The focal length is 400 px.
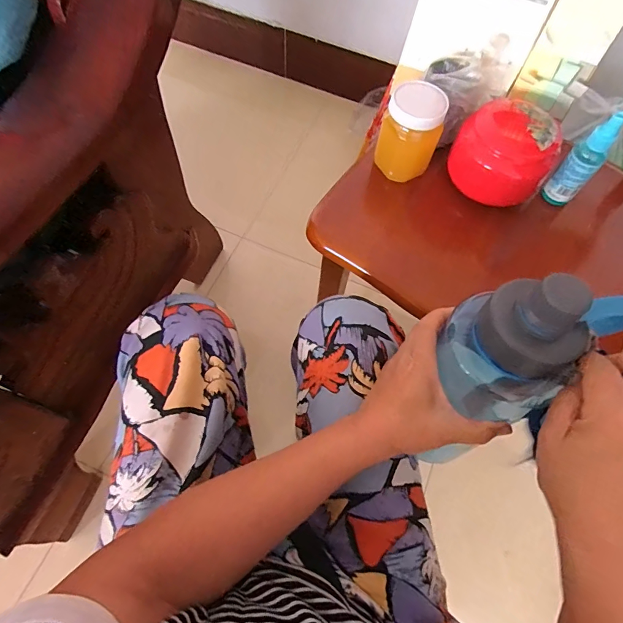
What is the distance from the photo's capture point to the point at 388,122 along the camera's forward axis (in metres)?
0.52

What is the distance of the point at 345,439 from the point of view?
0.35 metres

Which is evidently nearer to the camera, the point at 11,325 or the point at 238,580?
the point at 238,580

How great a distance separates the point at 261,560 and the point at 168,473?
0.12 metres

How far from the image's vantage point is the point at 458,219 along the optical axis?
1.815ft

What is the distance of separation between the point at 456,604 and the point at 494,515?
0.18 meters

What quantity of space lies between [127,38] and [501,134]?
17.01 inches

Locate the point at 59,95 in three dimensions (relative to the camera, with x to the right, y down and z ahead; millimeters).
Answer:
(-272, -232, 431)

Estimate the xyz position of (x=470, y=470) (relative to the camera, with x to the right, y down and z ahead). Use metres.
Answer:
(0.314, 0.313, 0.790)

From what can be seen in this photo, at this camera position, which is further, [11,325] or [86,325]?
[86,325]

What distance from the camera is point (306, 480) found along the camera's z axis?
13.13 inches

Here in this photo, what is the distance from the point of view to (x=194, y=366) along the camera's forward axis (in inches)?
16.17

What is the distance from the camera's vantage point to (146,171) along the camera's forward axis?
0.63 meters

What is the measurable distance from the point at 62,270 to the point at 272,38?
104.5 centimetres

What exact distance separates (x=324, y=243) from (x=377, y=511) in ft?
1.03

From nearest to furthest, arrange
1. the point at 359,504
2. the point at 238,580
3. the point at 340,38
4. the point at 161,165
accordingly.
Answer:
1. the point at 238,580
2. the point at 359,504
3. the point at 161,165
4. the point at 340,38

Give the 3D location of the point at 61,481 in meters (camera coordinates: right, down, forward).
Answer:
(-0.409, 0.278, 0.654)

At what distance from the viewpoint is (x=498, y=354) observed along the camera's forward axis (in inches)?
12.65

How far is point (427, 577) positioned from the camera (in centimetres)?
38.6

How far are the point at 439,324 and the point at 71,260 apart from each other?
47.4cm

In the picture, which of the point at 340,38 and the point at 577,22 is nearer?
the point at 577,22

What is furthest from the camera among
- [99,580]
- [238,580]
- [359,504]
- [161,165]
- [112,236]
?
[161,165]

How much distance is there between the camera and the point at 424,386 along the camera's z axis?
0.35 meters
